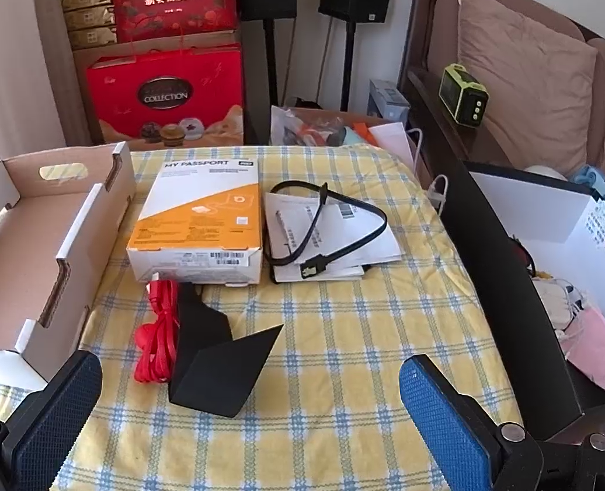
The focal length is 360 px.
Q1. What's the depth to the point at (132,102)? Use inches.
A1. Around 25.8 in.

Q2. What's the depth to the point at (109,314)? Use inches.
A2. Around 10.0 in.

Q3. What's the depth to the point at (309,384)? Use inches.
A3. Around 9.1 in.

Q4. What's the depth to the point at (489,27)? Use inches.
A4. Around 29.6 in.

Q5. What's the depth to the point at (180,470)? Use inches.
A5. Around 6.9 in.

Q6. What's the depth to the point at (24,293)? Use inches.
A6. Around 9.9 in.

